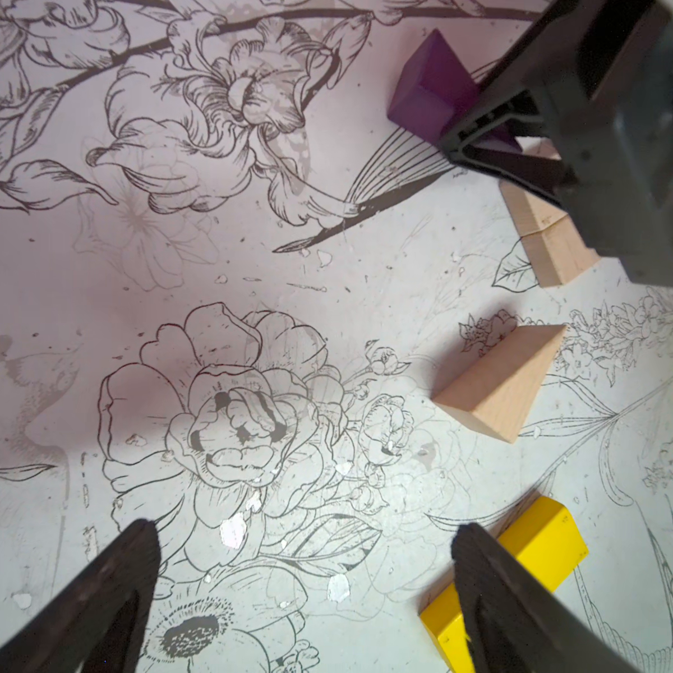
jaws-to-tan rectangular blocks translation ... 4.8 inches to the right; 1.4 inches up; 5.1 inches forward
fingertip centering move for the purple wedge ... 2.0 inches to the right; 4.0 inches up
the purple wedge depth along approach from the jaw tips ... 5.0 inches
